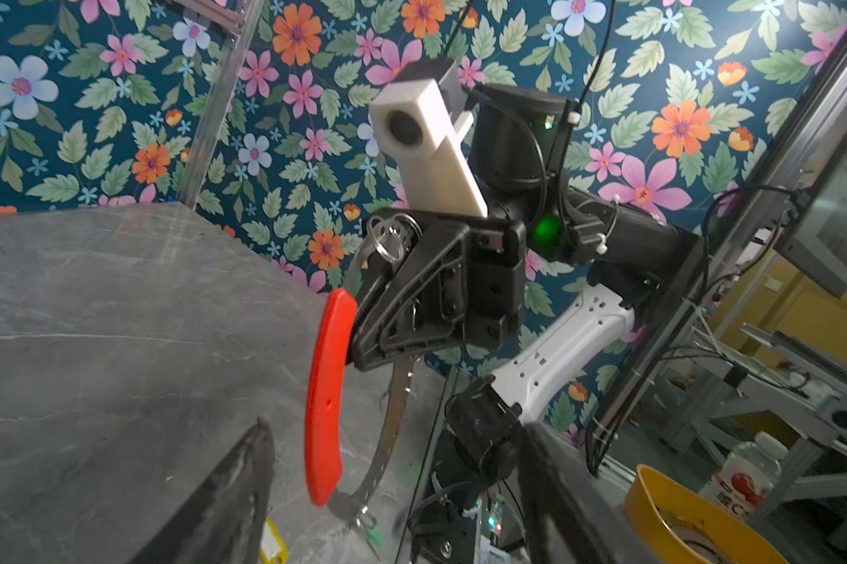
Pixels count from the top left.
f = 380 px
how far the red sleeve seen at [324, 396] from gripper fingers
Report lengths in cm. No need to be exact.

6

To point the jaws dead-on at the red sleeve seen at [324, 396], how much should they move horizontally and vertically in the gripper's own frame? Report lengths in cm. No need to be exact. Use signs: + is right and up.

(-3, -3)

